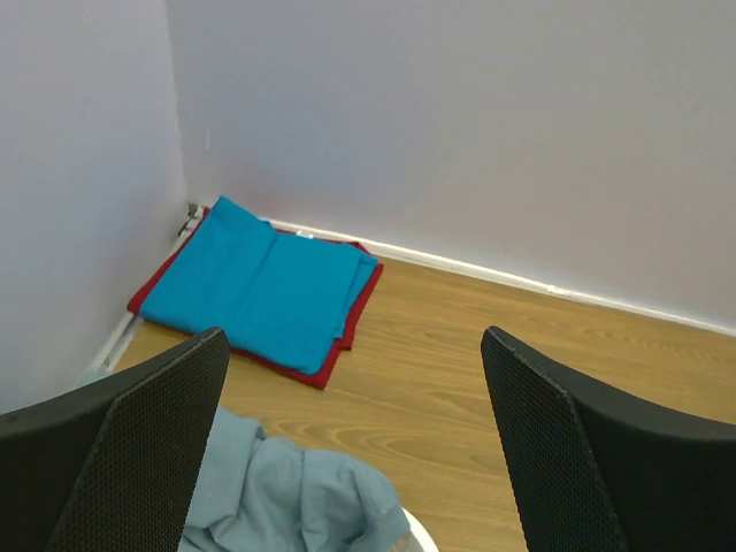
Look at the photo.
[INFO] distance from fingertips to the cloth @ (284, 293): 442 mm
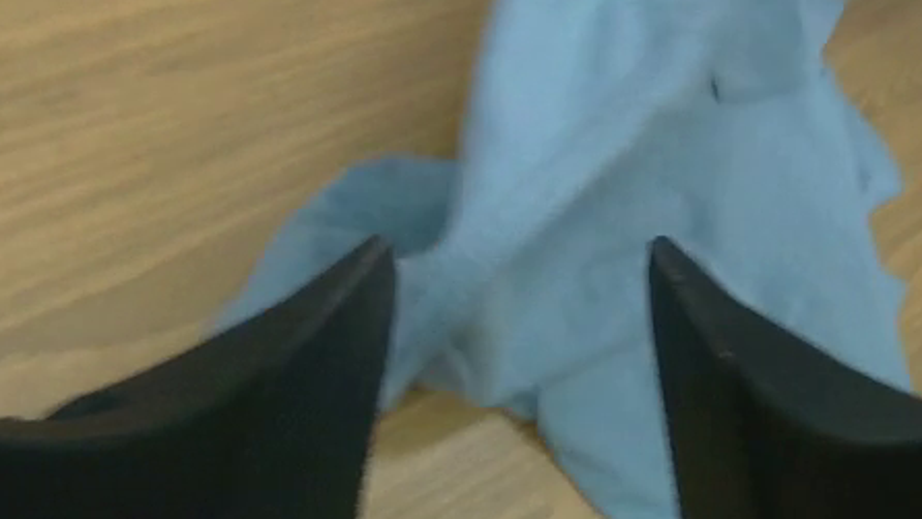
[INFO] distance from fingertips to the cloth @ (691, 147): 285 mm
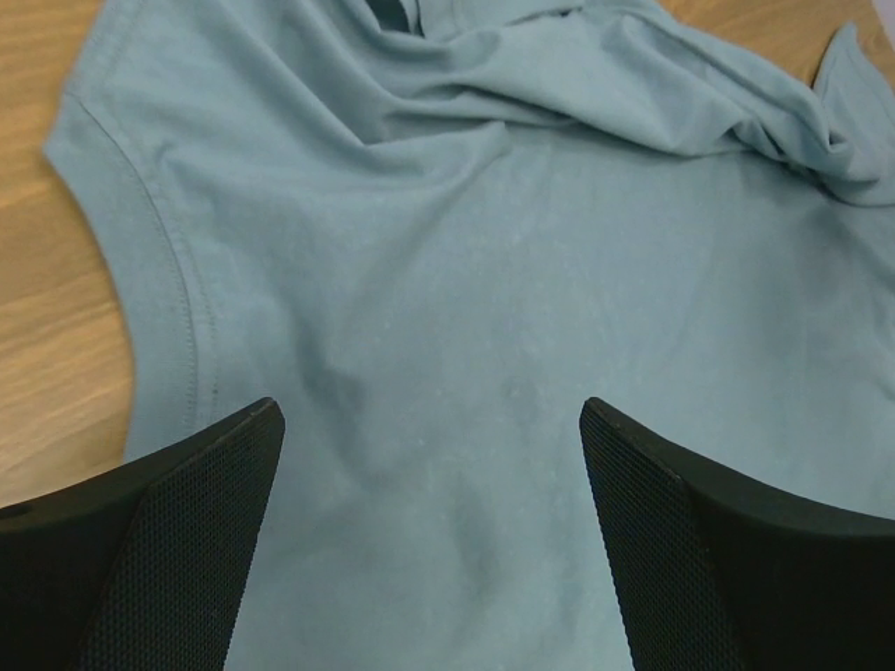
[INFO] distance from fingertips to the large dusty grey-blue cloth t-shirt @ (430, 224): 118 mm
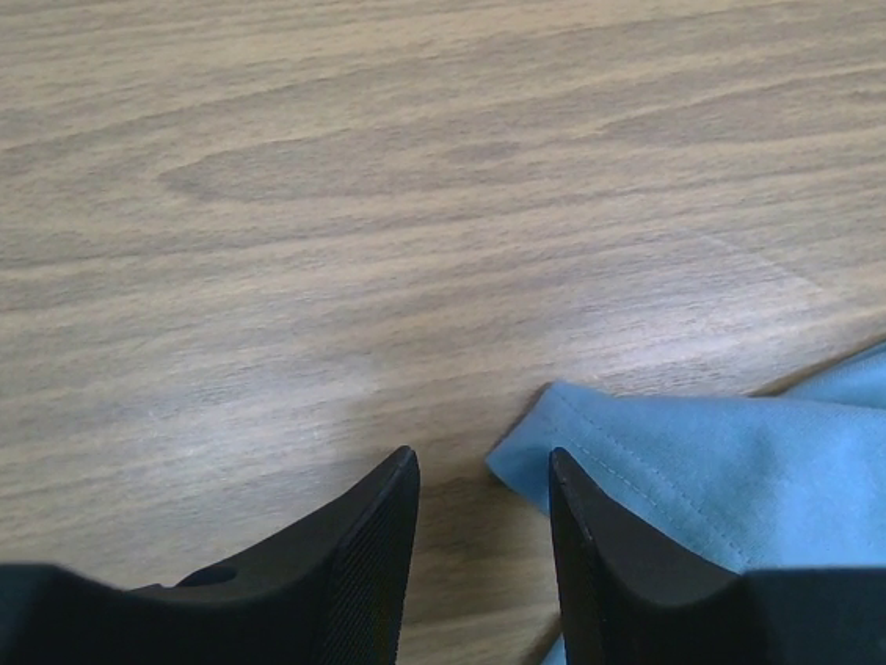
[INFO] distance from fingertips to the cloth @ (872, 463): 92 mm
